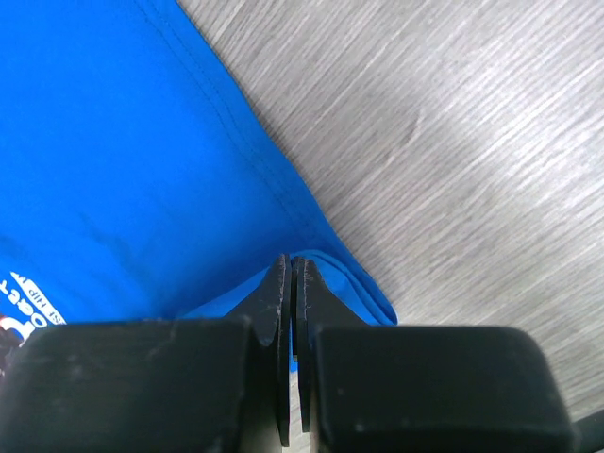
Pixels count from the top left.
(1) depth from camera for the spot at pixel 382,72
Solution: Around 17.2 cm.
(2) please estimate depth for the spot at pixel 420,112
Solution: The camera is 17.4 cm from the spot at pixel 420,112.
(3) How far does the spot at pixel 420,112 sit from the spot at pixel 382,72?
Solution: approx 2.6 cm
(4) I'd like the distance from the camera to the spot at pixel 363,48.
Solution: Maybe 17.1 cm.
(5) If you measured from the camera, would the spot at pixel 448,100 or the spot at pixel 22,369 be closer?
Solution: The spot at pixel 22,369 sits closer.
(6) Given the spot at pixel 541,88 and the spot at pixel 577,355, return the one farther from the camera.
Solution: The spot at pixel 577,355, I'd say.
